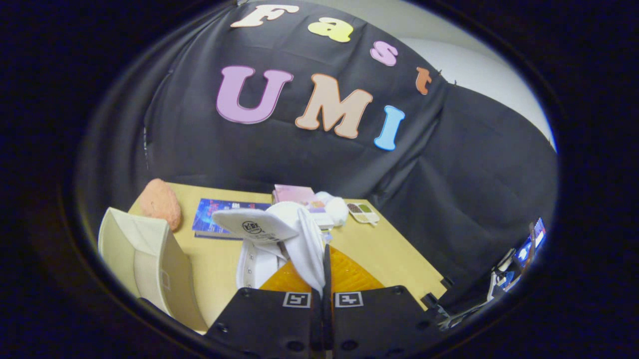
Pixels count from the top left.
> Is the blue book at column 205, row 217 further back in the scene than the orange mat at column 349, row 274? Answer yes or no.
yes
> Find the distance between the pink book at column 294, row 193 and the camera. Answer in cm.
around 61.1 cm
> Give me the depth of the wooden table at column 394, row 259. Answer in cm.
around 52.6 cm
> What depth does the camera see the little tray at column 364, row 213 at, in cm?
around 78.6 cm
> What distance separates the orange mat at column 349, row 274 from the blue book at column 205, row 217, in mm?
around 486 mm
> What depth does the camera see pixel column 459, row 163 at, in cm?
around 83.3 cm
